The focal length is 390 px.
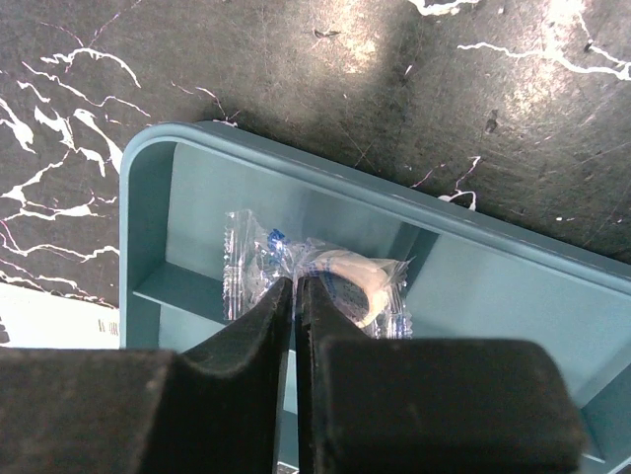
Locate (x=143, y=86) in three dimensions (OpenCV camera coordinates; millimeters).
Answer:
(-64, -57, 144)

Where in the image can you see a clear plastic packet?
(344,276)

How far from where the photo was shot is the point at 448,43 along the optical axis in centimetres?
11.8

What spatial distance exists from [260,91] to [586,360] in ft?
0.560

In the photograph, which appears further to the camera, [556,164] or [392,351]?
[556,164]

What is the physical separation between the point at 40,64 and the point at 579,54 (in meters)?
0.187

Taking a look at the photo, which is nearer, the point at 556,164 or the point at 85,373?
the point at 85,373

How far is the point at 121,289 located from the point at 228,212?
0.175 ft

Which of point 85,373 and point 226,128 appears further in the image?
point 226,128

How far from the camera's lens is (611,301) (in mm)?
147

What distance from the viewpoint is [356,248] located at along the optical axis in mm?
158

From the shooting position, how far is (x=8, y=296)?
0.715ft

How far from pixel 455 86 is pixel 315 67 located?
4.6 cm

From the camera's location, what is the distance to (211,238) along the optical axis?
0.170 meters

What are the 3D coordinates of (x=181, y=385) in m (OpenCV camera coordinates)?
(-0.014, 0.015, 0.040)

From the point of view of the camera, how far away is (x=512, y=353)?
0.033 metres

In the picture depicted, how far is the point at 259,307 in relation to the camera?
0.107 meters

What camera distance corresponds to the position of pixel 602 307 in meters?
0.149
